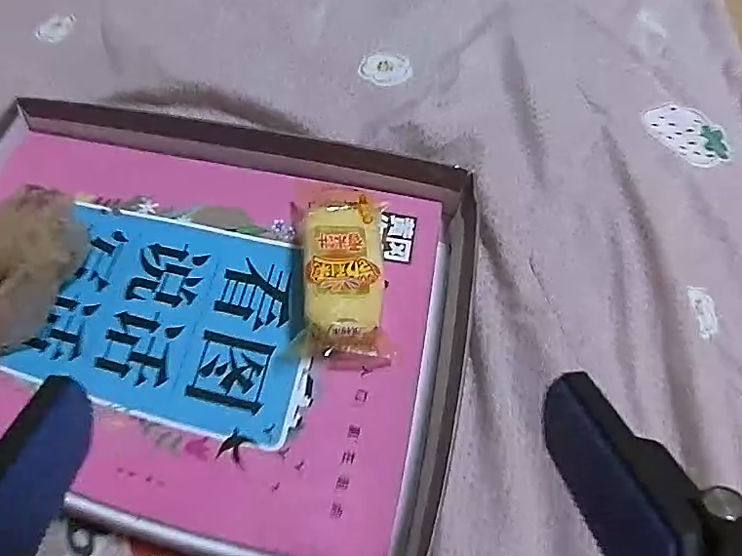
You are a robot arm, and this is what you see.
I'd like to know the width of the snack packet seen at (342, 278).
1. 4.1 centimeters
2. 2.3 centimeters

1.

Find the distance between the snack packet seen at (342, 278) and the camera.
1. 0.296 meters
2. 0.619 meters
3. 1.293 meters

1.

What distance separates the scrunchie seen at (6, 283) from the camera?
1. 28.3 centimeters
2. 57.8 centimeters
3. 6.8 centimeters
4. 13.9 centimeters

1.

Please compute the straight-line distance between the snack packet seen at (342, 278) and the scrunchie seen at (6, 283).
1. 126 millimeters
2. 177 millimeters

2.

